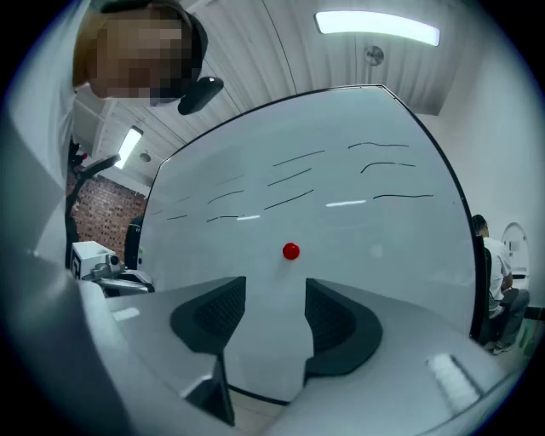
Find the depth of the surface at [289, 329]. Reply in plain English.
Depth: 181 mm.
Work out how far the surface at [380, 158] is from the camera's viewpoint. Reply in plain English.
Its depth is about 223 mm.
Tell me how far into the scene the red magnet sits, measured from the camera. Reply in plain English.
Around 223 mm.
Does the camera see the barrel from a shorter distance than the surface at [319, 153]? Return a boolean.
I don't see the barrel anywhere in the frame.
